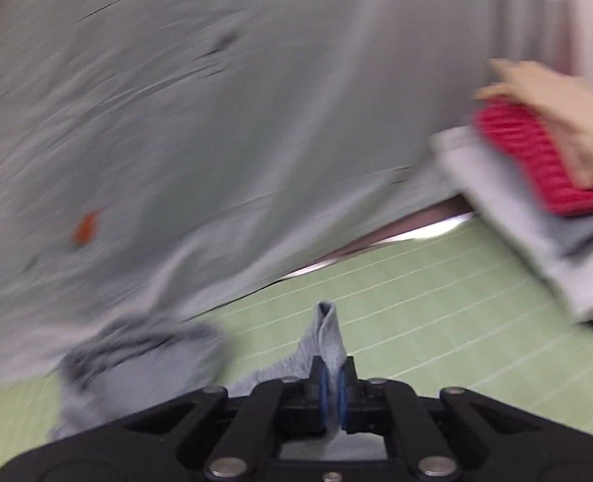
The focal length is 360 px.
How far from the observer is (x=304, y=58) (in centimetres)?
37.3

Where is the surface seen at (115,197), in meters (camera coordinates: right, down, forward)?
(-0.233, -0.060, 0.416)

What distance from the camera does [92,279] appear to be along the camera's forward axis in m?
0.46

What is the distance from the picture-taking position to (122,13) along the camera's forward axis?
11.80 inches

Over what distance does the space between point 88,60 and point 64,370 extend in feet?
1.24

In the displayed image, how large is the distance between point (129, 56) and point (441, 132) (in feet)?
1.37

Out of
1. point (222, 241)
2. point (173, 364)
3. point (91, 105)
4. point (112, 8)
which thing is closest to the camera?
point (112, 8)

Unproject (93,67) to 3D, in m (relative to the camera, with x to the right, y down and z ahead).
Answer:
(-0.235, -0.201, 0.324)

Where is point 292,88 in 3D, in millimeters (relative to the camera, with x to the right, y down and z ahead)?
(-8, -178, 391)

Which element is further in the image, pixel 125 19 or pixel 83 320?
pixel 83 320

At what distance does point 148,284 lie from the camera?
0.48 meters

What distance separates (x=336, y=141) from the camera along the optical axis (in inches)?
17.35

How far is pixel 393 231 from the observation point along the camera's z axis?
50.5 centimetres

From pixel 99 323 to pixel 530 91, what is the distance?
659mm

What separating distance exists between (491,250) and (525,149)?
0.531 ft

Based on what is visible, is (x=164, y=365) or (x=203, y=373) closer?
(x=203, y=373)

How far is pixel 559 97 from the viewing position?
0.29 m

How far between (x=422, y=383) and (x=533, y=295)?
17.3 cm

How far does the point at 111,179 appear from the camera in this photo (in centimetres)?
40.2

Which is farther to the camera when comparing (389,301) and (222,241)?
(222,241)

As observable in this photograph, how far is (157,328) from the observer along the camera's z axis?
0.43 metres

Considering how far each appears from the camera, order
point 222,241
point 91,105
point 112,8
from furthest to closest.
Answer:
point 222,241 > point 91,105 > point 112,8

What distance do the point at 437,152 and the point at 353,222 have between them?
0.528 feet
